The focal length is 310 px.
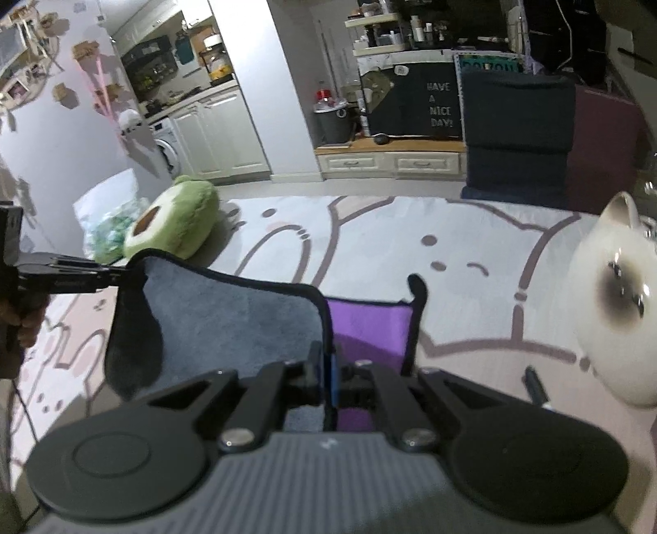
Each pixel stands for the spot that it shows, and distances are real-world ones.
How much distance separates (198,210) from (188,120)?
2.381m

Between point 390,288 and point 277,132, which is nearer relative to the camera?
point 390,288

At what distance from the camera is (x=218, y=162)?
244.0 centimetres

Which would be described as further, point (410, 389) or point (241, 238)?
point (241, 238)

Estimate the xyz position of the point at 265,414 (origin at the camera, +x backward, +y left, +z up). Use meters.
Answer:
(-0.067, 0.015, -0.032)

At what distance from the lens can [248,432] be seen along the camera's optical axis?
0.058 metres

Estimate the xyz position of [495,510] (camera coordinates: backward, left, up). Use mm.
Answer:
(-32, -27, -37)

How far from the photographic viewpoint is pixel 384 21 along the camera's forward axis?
1.262 metres

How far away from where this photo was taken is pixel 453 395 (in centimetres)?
7.1

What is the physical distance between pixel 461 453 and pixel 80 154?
1.202 metres

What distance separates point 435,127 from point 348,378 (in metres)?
1.924

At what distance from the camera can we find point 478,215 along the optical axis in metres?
0.350

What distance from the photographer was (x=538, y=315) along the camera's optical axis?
0.767 ft

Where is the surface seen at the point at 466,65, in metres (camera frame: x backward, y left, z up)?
(-1.223, -0.748, 1.161)

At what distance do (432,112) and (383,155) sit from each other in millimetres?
437

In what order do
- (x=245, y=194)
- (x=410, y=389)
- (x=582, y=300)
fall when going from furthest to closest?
(x=245, y=194), (x=582, y=300), (x=410, y=389)

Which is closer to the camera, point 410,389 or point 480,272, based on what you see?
point 410,389

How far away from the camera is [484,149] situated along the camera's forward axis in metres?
0.811

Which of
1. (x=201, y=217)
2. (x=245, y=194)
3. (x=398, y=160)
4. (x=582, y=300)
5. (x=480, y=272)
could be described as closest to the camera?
(x=582, y=300)

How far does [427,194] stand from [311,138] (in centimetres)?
88.5

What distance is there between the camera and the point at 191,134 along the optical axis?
7.443 feet

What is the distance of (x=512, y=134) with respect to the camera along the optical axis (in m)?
0.735

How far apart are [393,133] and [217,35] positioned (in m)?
1.498
